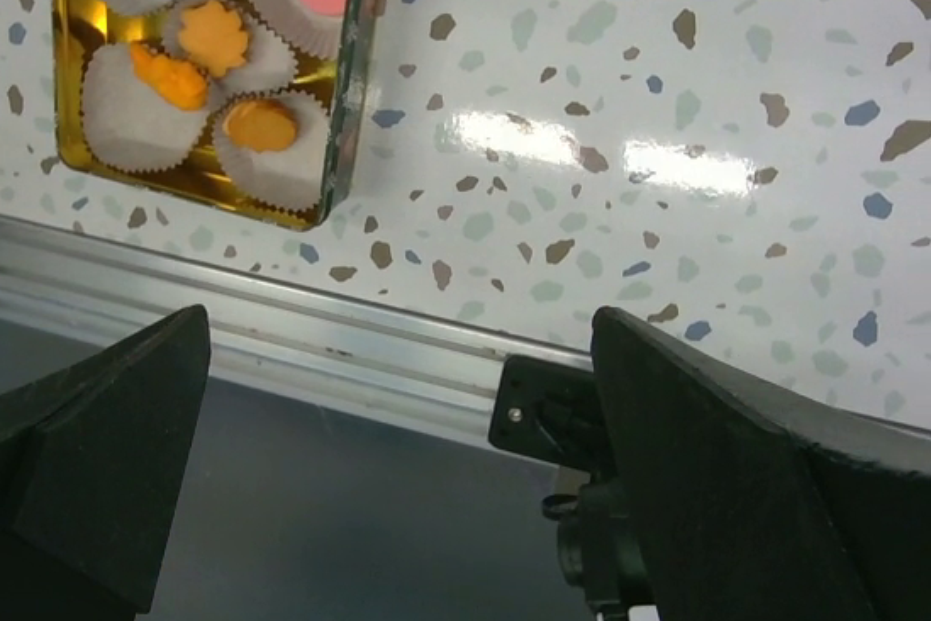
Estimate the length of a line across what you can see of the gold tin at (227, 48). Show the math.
True size ≈ 17.9 cm
Edges: (53, 19), (367, 72)
Apparent size = √((367 - 53)² + (72 - 19)²) = 318 px
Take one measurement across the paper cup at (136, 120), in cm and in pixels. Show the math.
True size ≈ 7.6 cm
Edges: (84, 80), (184, 158)
Apparent size = √((184 - 84)² + (158 - 80)²) = 127 px
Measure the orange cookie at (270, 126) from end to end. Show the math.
True size ≈ 4.3 cm
Edges: (222, 126), (297, 126)
Apparent size = 297 - 222 = 75 px
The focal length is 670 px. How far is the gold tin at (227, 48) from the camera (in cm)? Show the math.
Depth = focal length · true size / apparent size = 670 · 17.9 / 318 = 37.7 cm
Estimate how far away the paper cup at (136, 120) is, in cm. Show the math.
Depth = focal length · true size / apparent size = 670 · 7.6 / 127 = 40.1 cm
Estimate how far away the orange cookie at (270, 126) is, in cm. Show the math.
Depth = focal length · true size / apparent size = 670 · 4.3 / 75 = 38.4 cm
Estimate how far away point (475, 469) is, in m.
0.468
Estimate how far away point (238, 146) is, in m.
0.403
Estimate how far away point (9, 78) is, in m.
0.449
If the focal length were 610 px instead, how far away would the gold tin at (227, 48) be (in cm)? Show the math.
Depth = focal length · true size / apparent size = 610 · 17.9 / 318 = 34.3 cm
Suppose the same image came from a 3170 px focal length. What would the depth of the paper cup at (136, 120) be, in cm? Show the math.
Depth = focal length · true size / apparent size = 3170 · 7.6 / 127 = 189.7 cm
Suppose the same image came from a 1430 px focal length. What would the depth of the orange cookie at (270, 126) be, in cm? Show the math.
Depth = focal length · true size / apparent size = 1430 · 4.3 / 75 = 82.0 cm
